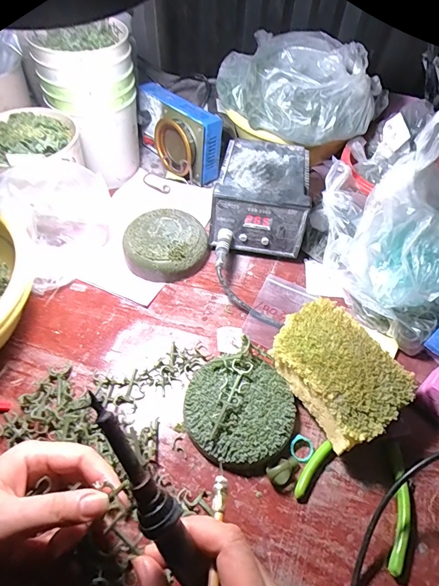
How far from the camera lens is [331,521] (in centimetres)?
30.7

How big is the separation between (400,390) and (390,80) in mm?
1079

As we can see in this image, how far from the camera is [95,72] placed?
411 millimetres

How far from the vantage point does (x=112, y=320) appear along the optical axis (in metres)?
0.414

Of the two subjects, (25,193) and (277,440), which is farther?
(25,193)

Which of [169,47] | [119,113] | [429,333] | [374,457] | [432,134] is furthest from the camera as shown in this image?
[169,47]

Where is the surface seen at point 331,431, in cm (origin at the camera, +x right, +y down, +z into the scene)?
(10.1, 12.5, 32.1)

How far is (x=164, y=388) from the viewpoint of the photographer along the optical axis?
368 mm

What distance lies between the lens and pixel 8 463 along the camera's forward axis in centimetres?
24.3

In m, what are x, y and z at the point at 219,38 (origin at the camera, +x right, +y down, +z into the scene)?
(-0.001, -0.775, 1.083)

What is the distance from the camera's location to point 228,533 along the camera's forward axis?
0.205 metres

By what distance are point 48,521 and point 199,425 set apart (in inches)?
5.57

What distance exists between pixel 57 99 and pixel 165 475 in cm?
43.6

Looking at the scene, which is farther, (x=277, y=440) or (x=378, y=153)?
(x=378, y=153)

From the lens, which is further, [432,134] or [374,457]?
[374,457]

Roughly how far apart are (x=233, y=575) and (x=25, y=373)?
0.929 ft

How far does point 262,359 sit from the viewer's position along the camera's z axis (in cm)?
37.1

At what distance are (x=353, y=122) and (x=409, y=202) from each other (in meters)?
0.192

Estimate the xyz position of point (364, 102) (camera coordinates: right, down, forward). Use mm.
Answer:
(187, -245, 458)

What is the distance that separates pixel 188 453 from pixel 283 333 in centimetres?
14.8

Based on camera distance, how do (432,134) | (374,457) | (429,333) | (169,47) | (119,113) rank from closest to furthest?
(432,134) < (374,457) < (429,333) < (119,113) < (169,47)

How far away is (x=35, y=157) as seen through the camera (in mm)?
373

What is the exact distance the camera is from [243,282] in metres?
0.452
